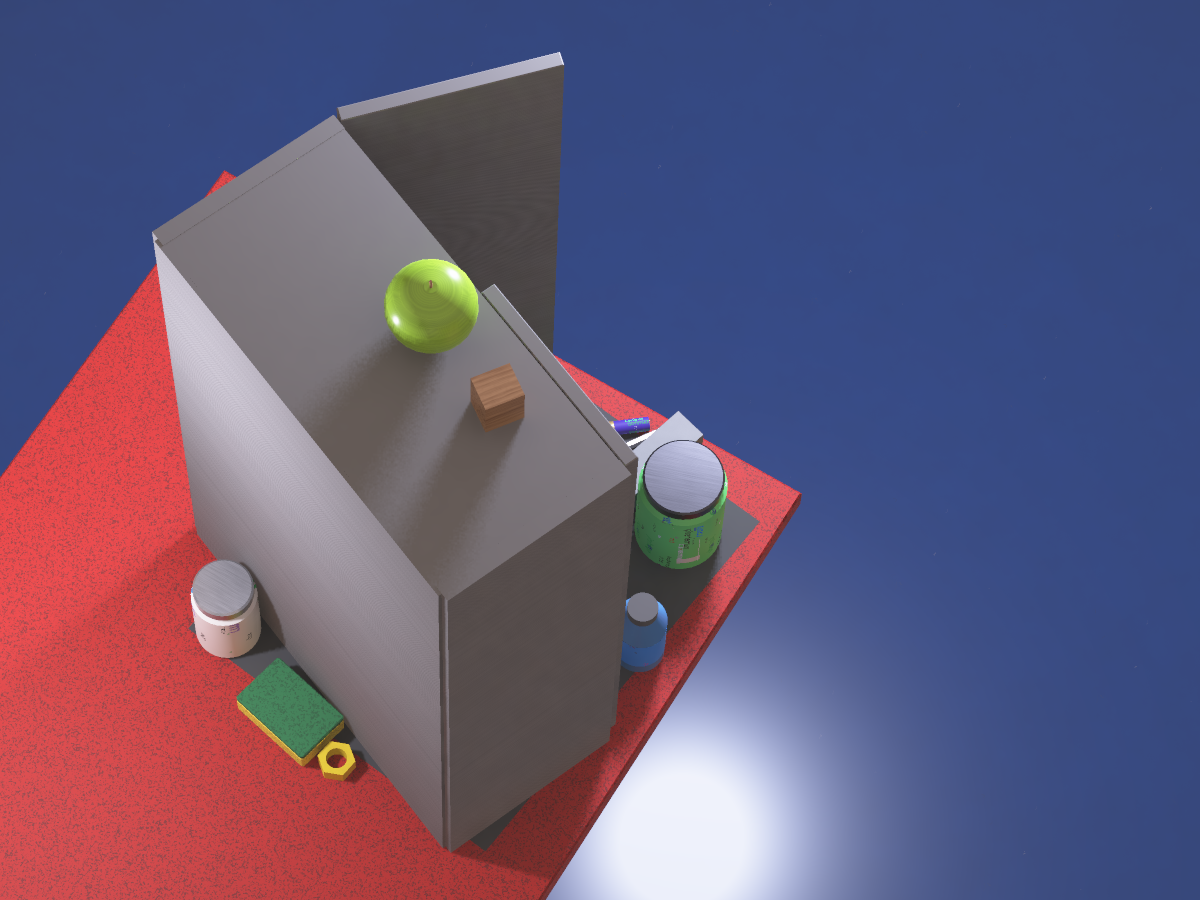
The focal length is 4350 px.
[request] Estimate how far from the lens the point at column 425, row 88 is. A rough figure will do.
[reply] The camera is 12 ft from the point at column 425, row 88.
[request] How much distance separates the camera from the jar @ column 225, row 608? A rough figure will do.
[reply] Depth: 14 ft.
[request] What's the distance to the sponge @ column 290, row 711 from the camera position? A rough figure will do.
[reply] It's about 14 ft away.
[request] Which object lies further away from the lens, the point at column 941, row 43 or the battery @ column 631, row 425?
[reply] That's the point at column 941, row 43.
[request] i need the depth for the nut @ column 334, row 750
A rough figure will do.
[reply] 14 ft, roughly.
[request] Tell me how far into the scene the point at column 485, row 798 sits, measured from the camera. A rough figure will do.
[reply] 13 ft, roughly.
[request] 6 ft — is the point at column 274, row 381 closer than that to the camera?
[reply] Nope
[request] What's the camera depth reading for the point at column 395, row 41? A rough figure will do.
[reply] Around 18 ft.
